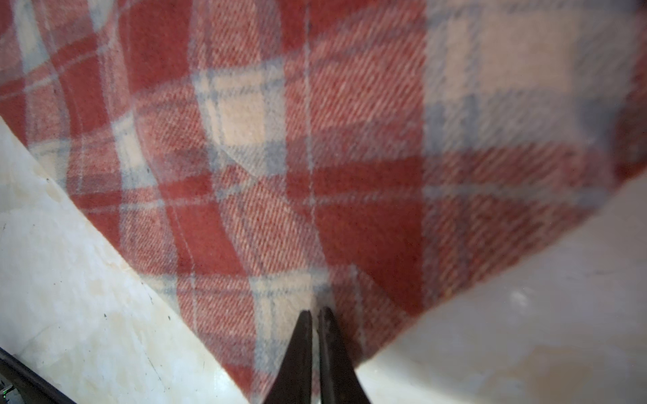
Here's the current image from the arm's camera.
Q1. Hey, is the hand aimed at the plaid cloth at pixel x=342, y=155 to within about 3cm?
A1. no

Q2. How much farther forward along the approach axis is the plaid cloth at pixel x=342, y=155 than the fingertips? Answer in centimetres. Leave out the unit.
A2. 1.7

